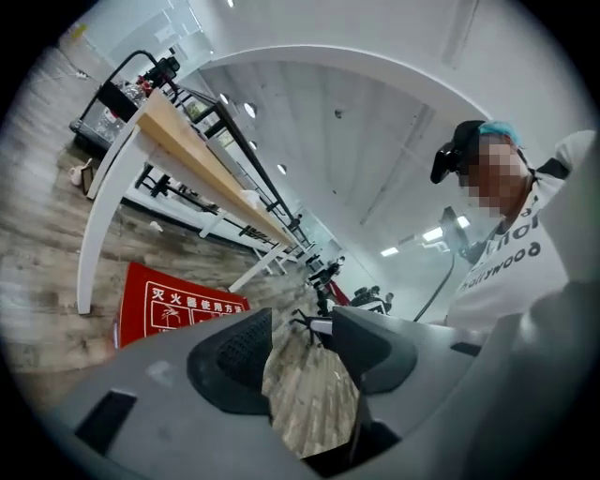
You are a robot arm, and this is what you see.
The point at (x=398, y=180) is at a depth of 2817 millimeters.
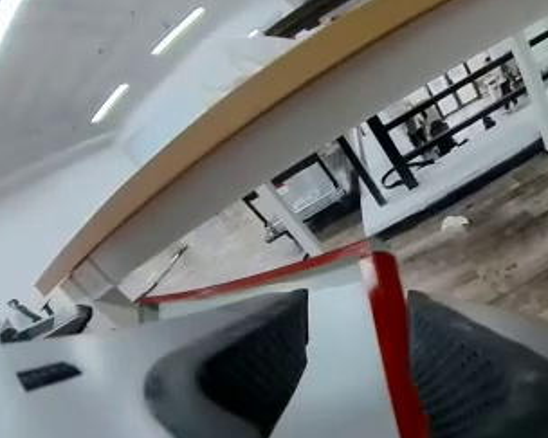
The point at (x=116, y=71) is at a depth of 4639 millimeters.
